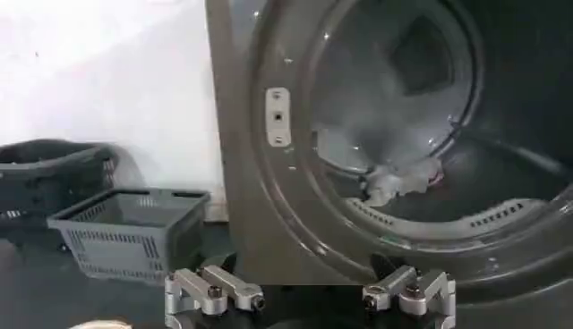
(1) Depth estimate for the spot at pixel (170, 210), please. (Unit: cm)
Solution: About 5.5 centimetres
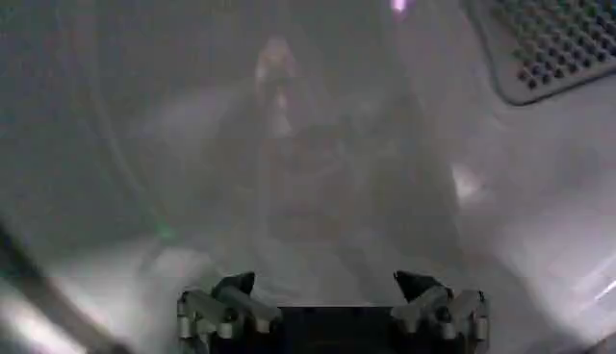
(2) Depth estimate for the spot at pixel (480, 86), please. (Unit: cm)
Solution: About 23.7 centimetres
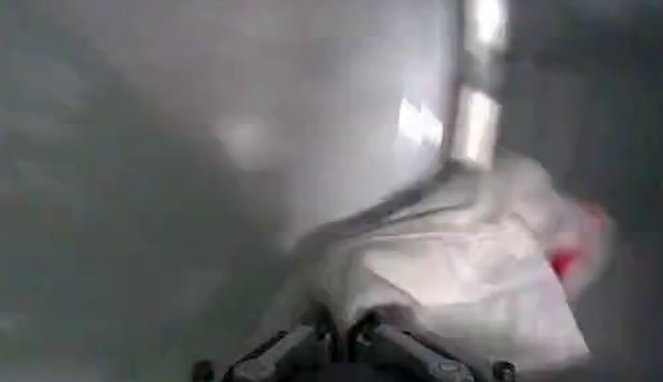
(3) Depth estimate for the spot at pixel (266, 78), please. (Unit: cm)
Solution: About 22.7 centimetres
